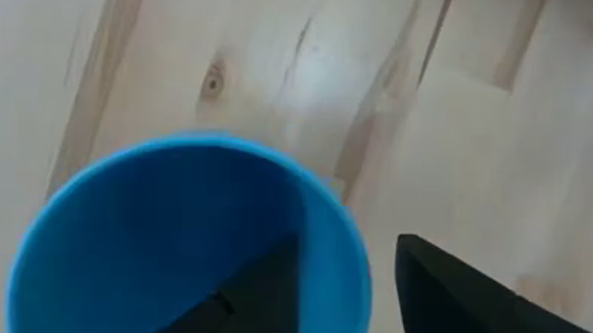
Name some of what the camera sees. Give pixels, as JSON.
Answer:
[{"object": "small bright blue cup", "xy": [182, 268]}]

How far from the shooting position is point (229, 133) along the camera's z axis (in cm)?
20.6

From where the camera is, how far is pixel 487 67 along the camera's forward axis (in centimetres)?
22.1

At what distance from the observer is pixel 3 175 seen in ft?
0.64

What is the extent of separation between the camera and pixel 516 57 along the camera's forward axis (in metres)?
0.22

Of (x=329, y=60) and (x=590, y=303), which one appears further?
(x=590, y=303)

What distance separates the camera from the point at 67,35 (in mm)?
189

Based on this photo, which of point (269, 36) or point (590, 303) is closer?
point (269, 36)

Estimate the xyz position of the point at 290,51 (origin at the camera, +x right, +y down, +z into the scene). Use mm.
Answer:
(-2, -48, 204)

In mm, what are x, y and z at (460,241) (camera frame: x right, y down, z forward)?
(80, 36, 234)

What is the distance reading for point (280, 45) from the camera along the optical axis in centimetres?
20.3

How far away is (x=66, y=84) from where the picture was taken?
192 millimetres

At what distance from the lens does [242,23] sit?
7.81 inches

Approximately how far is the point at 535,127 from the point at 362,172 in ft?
0.29

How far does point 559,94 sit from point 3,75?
244 millimetres

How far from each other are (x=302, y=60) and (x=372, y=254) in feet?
0.31

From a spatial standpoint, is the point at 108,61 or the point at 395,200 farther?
the point at 395,200

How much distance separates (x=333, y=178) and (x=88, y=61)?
112 mm
